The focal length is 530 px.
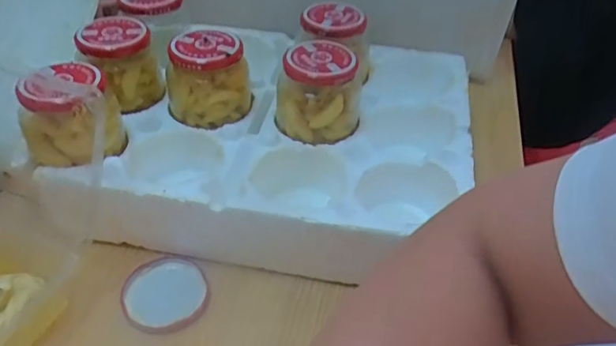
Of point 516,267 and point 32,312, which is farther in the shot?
point 32,312

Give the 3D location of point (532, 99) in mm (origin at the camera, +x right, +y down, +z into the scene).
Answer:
(412, -136, 976)

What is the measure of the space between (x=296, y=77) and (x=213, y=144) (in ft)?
0.339

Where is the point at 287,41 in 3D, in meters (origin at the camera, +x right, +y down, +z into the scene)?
(-0.026, -0.170, 0.686)

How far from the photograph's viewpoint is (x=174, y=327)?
436 mm

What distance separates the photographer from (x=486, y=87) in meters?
0.783

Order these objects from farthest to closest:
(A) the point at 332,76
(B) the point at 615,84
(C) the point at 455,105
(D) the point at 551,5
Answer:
(B) the point at 615,84
(D) the point at 551,5
(C) the point at 455,105
(A) the point at 332,76

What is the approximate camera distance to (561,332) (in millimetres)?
287

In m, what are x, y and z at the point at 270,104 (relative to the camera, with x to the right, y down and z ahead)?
(-0.039, -0.072, 0.559)

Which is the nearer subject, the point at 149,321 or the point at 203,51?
the point at 149,321

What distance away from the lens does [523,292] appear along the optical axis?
28.3cm

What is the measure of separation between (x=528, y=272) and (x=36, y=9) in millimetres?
583

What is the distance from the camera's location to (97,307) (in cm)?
43.7

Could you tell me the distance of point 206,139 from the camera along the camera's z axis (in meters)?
0.518

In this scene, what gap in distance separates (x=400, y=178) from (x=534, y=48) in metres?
0.501

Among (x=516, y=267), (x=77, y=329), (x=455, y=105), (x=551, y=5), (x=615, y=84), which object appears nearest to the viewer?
(x=516, y=267)

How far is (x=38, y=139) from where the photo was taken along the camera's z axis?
0.462 metres

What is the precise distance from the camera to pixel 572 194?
251mm

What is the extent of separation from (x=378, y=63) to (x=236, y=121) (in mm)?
238

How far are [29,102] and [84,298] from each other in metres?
0.169

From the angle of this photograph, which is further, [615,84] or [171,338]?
[615,84]

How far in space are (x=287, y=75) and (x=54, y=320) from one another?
29.2 centimetres

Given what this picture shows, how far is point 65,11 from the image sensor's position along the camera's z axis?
1.903ft
